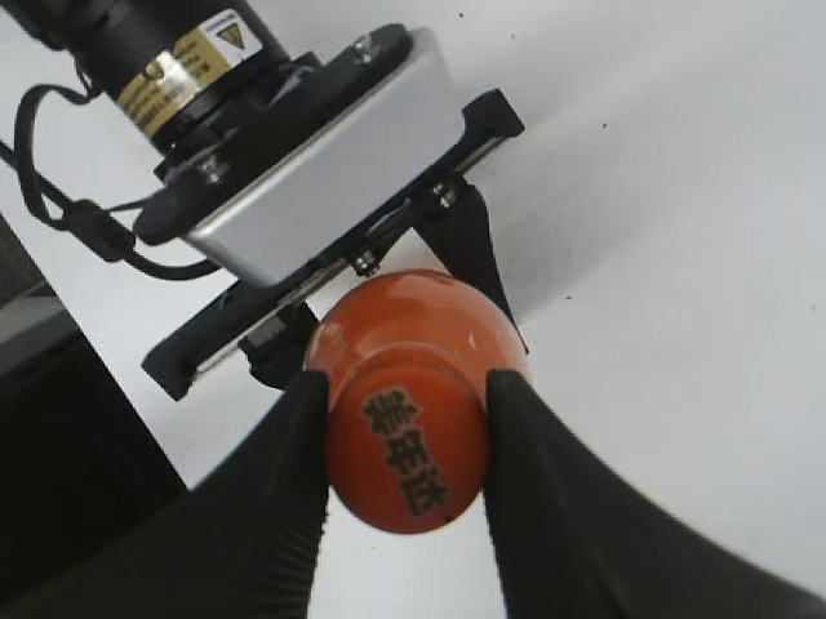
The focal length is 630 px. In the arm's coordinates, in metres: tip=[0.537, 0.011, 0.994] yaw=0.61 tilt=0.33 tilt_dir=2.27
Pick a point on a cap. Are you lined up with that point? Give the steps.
Cap: pixel (407, 445)
Spot straight below the gripper: (409, 419)
Offset right in the image ≈ 0.000 m
Offset up in the image ≈ 0.001 m
Image right, in the arm's axes = (cos(yaw), sin(yaw)) = (cos(0.61), sin(0.61)) = (0.820, 0.573)
Image up, in the arm's axes = (-sin(yaw), cos(yaw)) = (-0.573, 0.820)
Move = offset right * image right + offset up * image up = 0.000 * (0.820, 0.573) + 0.001 * (-0.573, 0.820) = (-0.001, 0.001) m
Goal = tip + move = (0.537, 0.011) + (-0.001, 0.001) = (0.536, 0.012) m
Distance to move = sqrt((-0.001)^2 + 0.001^2) = 0.001 m
Lined up (within 0.02 m)? 0.001 < 0.02, so yes
